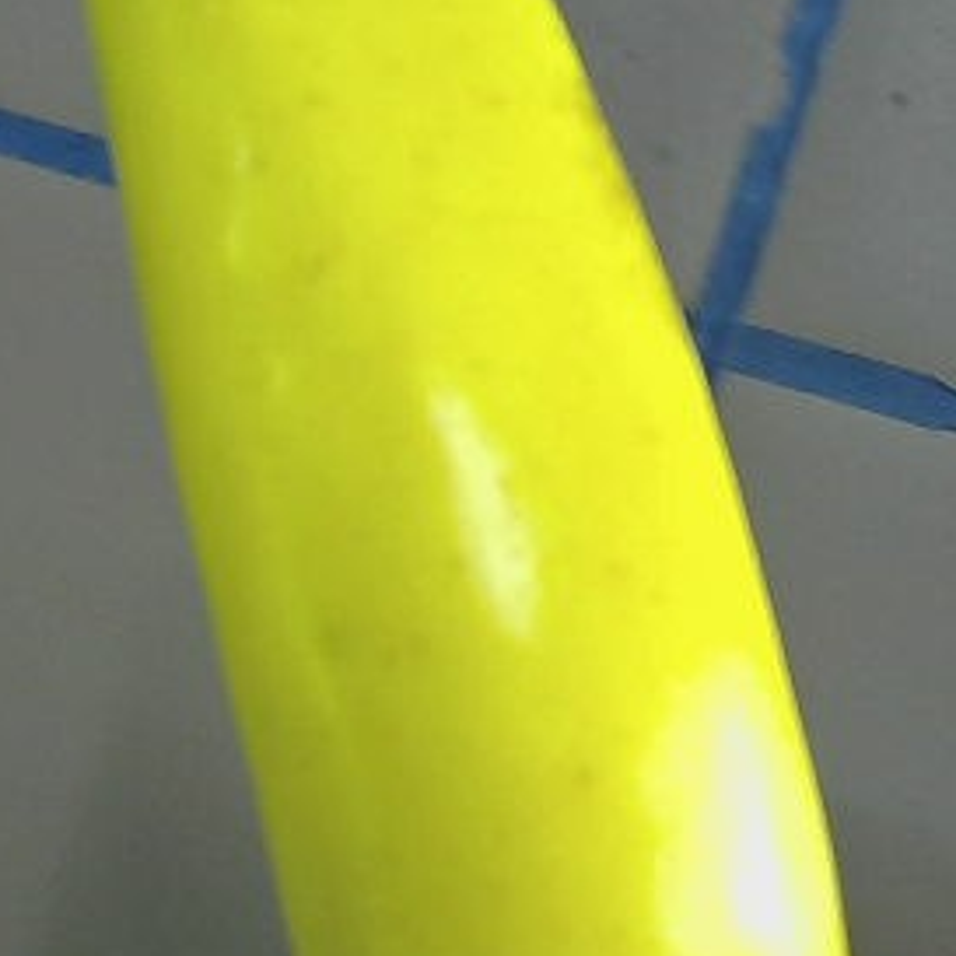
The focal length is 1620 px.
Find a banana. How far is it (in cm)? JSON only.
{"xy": [499, 649], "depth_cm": 11.1}
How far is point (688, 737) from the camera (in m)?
0.112
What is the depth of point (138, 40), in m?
0.129
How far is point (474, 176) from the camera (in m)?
0.118
